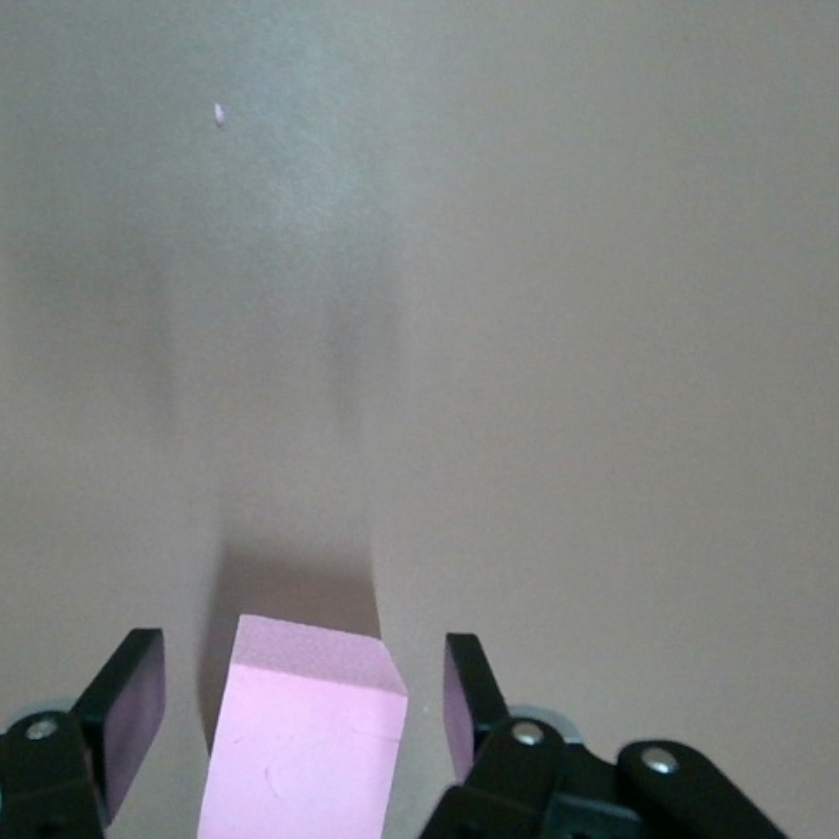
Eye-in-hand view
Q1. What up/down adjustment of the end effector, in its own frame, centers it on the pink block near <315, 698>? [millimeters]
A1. down by 31 mm

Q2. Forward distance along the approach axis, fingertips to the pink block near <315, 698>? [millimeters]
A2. 52 mm

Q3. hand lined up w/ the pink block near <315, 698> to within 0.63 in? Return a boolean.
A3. false

